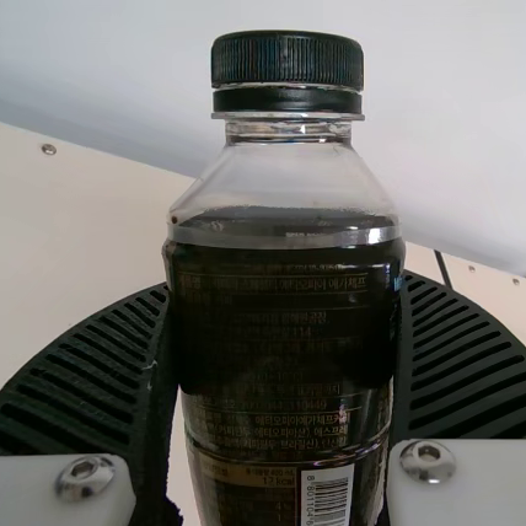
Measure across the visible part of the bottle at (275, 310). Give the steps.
True span ≈ 5.2 cm
Edges: (171, 310), (397, 310)
Apparent span = 397 - 171 = 226 px
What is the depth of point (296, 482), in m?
0.110
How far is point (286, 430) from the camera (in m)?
0.107
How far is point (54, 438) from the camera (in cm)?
8.0
